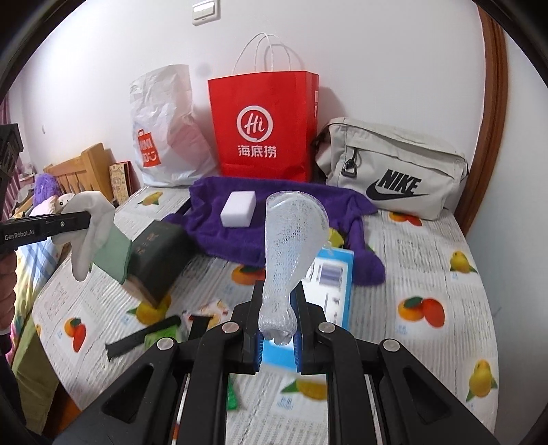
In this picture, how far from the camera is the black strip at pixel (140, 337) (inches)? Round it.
Roughly 8in.
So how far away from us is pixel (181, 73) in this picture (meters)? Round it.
I'd say 0.34m.
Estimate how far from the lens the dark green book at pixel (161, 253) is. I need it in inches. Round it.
About 10in from the camera.
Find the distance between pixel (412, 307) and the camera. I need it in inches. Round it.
Its depth is about 10in.
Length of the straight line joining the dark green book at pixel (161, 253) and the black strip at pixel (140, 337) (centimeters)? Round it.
roughly 12cm
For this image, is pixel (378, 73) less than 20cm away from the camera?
no
